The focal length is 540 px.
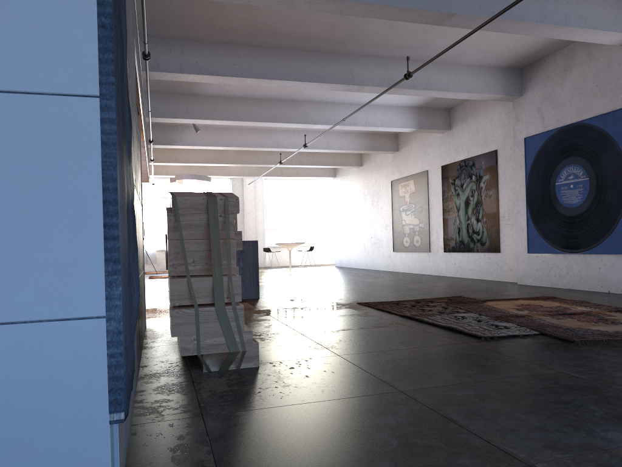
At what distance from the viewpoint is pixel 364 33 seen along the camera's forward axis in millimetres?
7995

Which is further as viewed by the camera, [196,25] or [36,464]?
[196,25]

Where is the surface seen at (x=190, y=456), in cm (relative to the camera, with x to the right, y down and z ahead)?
(-58, 86, 220)

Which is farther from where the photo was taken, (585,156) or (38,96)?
(585,156)

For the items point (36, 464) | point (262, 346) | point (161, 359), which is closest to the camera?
point (36, 464)

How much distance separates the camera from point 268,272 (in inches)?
696

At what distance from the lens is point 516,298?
761cm

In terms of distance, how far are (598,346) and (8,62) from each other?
13.6 feet

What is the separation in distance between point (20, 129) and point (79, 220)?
32cm

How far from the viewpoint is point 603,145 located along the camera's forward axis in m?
8.12

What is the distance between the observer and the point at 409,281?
11.8 metres

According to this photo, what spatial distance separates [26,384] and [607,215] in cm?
823

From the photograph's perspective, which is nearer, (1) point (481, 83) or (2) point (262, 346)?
(2) point (262, 346)

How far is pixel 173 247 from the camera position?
3687 millimetres

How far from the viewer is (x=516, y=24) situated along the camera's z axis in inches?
258

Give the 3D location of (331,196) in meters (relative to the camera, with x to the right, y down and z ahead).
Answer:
(-0.09, -2.20, 24.09)

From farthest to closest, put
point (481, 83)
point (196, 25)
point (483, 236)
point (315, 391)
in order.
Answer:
point (483, 236) > point (481, 83) > point (196, 25) > point (315, 391)

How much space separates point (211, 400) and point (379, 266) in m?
14.2

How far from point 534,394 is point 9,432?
8.04 feet

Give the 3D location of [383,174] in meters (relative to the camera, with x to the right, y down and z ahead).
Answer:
(1.53, -2.16, 16.54)

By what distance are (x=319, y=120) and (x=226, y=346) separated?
886cm

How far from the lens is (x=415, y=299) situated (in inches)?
312

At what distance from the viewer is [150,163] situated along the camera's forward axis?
16.3 m
